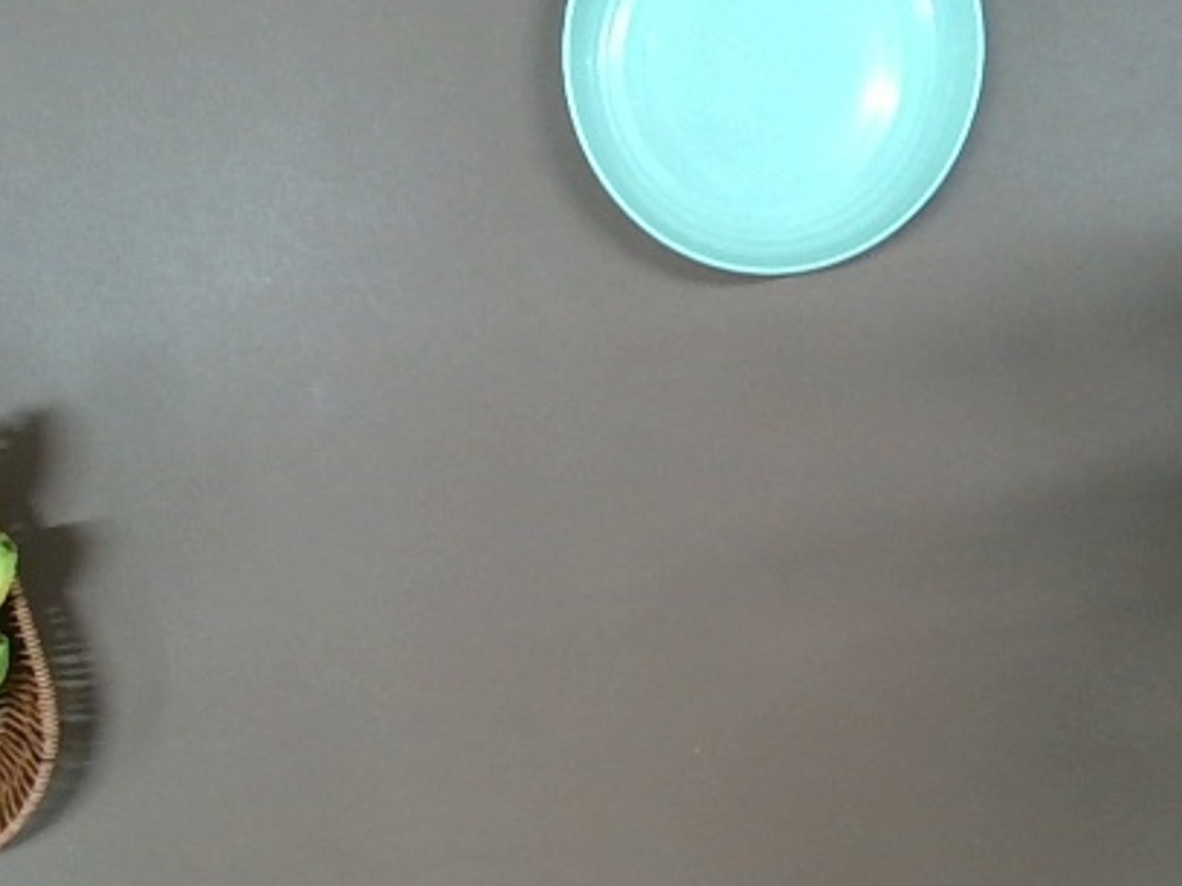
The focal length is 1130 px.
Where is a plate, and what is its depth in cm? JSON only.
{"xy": [772, 24], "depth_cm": 54.1}
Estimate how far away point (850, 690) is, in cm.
62.6
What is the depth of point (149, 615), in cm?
60.3
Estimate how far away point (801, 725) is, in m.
0.630
